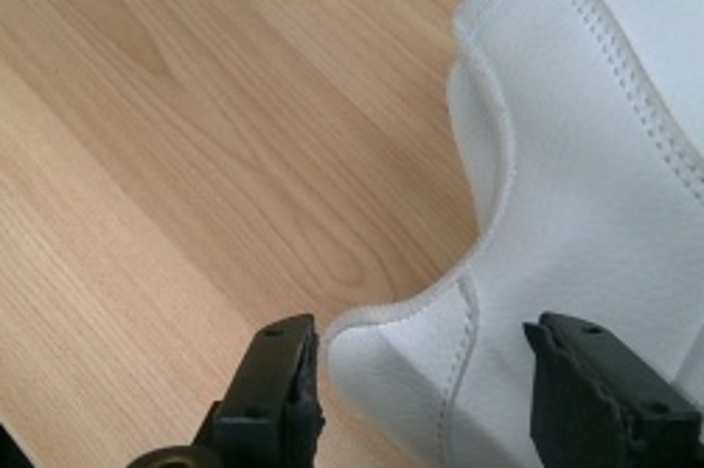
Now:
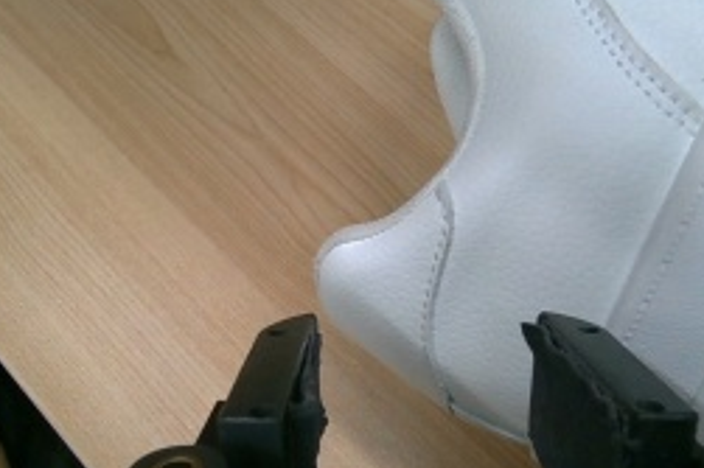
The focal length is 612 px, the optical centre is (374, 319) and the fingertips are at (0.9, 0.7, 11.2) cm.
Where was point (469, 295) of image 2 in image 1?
[492, 398]
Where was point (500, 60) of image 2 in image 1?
[533, 140]
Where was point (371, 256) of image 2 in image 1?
[386, 345]
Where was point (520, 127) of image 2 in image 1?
[553, 222]
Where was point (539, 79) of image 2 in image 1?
[577, 169]
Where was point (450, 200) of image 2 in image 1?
[474, 296]
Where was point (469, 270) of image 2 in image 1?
[493, 373]
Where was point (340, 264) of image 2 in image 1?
[352, 350]
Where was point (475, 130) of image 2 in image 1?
[503, 218]
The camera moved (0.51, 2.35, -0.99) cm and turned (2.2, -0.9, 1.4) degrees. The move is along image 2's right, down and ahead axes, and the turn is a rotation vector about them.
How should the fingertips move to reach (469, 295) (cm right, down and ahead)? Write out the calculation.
Match in image 1: (492, 398)
Lens distortion: small
Corrected for the turn = (492, 398) rotated by (-2.2, 0.9, -1.4) degrees = (505, 419)
Parallax in y = 419 - 295 = 124 px
Pixels from centre = 419 - 319 = 100 px
Depth = (focal length · move down - pixels from centre · move ahead) / parallax = (612 · 2.35 - 100 · (-0.99)) / 124 = (1438.2 - (-99)) / 124 = 1537.2 / 124 = 12.4 cm
Right of the camera = (x - centre x) · depth / focal length = (469 - 374) · 12.4 / 612 = 1.9 cm
Down from the camera = (y - centre y) · depth / focal length = (295 - 319) · 12.4 / 612 = -0.5 cm
From the fingertips = (right, down, depth) - fingertips = (1.9, -0.5, 12.4) - (0.9, 0.7, 11.2) = (1.0, -1.2, 1.2) cm
Between the fingers? maybe
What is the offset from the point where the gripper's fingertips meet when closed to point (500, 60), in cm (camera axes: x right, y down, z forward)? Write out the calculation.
Match in image 1: (533, 140)
Lens distortion: small
Corrected for the turn = (533, 140) rotated by (-2.2, 0.9, -1.4) degrees = (537, 161)
Parallax in y = 161 - 60 = 101 px
Pixels from centre = 161 - 319 = -158 px
Depth = (focal length · move down - pixels from centre · move ahead) / parallax = (612 · 2.35 - (-158) · (-0.99)) / 101 = (1438.2 - 156.42) / 101 = 1281.78 / 101 = 12.7 cm
Right of the camera = (x - centre x) · depth / focal length = (500 - 374) · 12.7 / 612 = 2.6 cm
Down from the camera = (y - centre y) · depth / focal length = (60 - 319) · 12.7 / 612 = -5.4 cm
From the fingertips = (right, down, depth) - fingertips = (2.6, -5.4, 12.7) - (0.9, 0.7, 11.2) = (1.7, -6.1, 1.5) cm
Between the fingers? no
